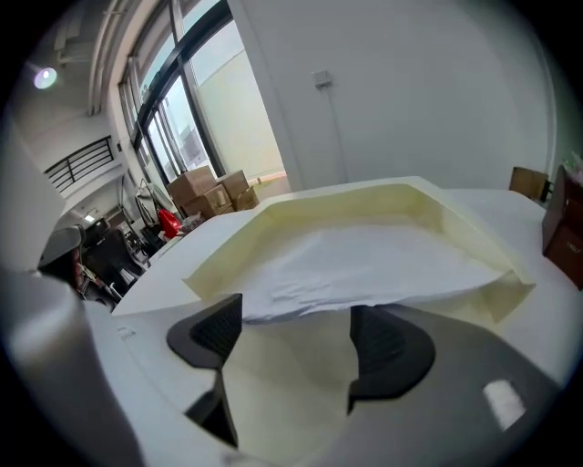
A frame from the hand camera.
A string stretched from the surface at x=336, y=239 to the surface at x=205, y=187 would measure 97 cm.
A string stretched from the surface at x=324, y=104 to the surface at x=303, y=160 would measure 35 cm.
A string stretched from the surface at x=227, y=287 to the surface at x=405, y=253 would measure 24 cm.
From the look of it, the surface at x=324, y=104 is 58 cm from the camera.
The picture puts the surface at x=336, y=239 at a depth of 20 cm.
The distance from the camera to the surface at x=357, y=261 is 15 cm.
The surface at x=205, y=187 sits 83 cm from the camera.
